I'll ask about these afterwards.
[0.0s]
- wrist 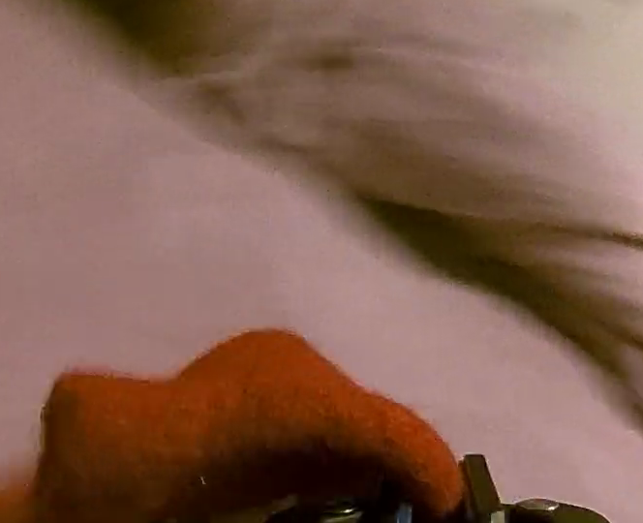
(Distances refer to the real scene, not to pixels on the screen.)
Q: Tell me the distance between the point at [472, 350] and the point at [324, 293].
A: Roughly 13.0cm.
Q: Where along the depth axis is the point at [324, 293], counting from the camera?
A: Roughly 44.4cm from the viewpoint.
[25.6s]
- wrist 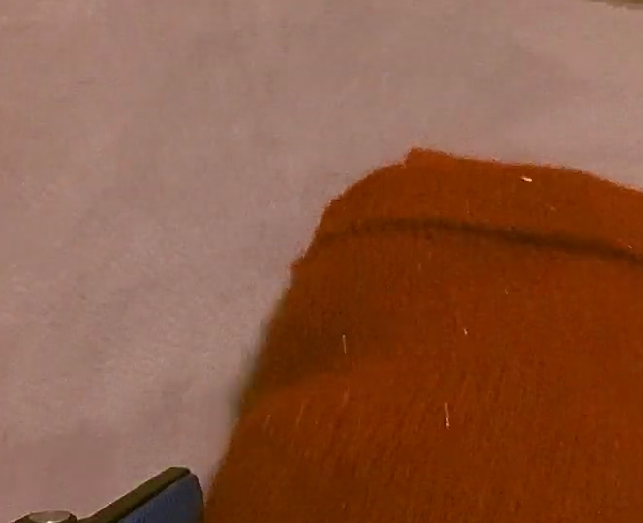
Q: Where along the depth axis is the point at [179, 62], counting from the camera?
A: Somewhere near 26.8cm.
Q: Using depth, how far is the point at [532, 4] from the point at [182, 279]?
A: Best guess: 24.0cm.
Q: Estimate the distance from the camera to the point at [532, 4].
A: I'd estimate 34.5cm.
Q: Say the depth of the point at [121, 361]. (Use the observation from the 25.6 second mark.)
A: I'd estimate 19.6cm.
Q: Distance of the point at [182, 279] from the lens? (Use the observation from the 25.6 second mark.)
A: Somewhere near 21.5cm.
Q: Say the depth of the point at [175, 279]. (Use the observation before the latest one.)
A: It's roughly 36.9cm from the lens.
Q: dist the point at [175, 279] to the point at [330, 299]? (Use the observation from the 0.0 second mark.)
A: That's roughly 11.1cm.
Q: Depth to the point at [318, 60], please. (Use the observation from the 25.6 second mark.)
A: About 28.3cm.
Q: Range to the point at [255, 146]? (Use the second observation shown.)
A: The camera is 25.1cm from the point at [255, 146].
